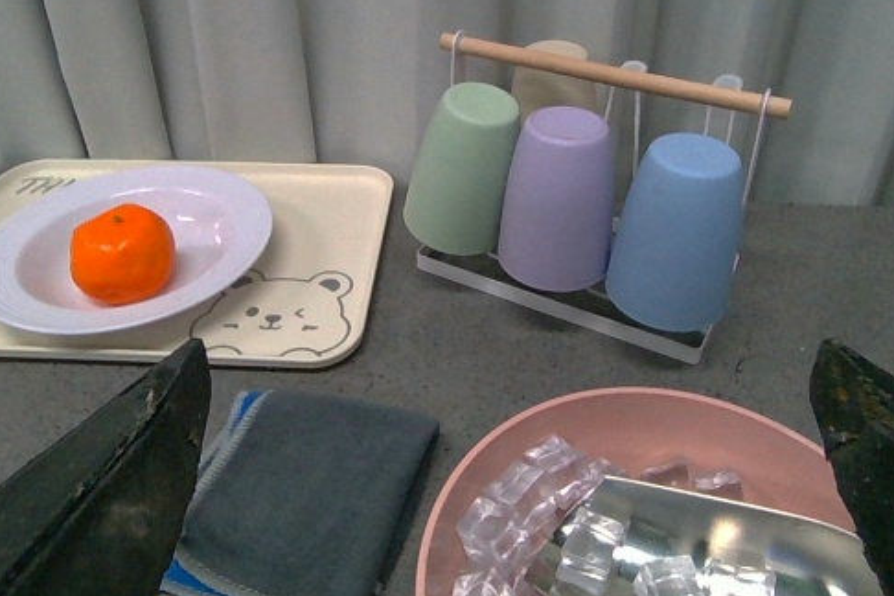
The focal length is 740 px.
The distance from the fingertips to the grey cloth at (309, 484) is 0.335 metres.
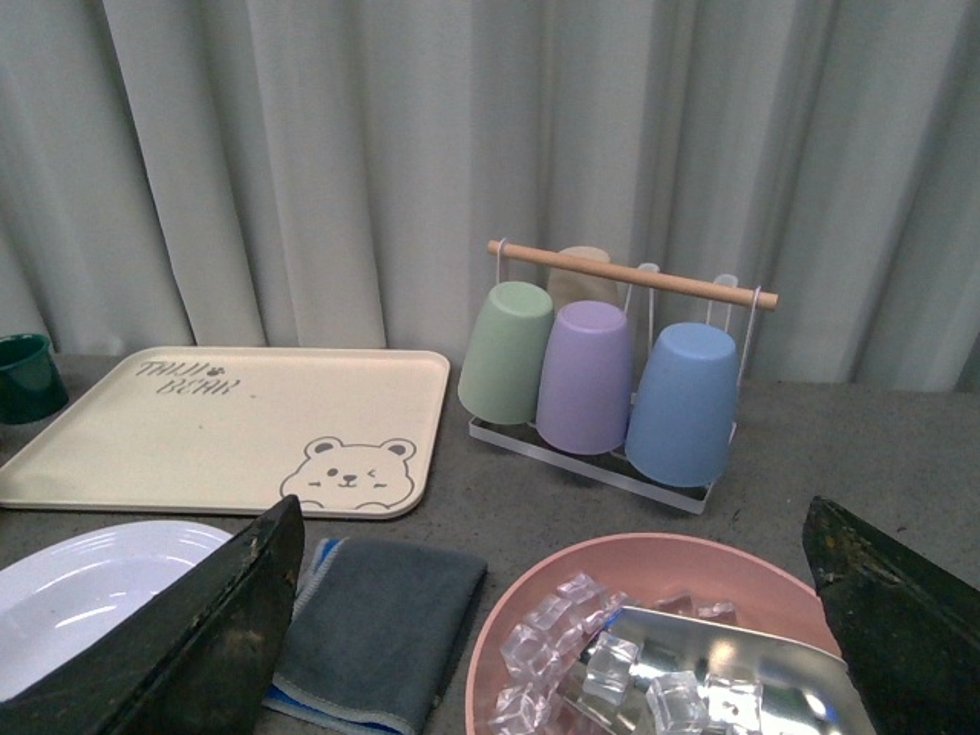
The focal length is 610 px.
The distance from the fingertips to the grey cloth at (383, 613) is 0.336 metres.
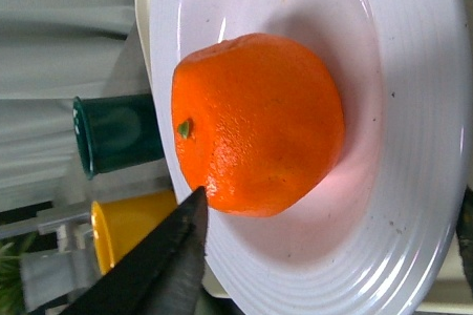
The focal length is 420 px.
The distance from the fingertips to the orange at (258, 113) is 0.048 metres.
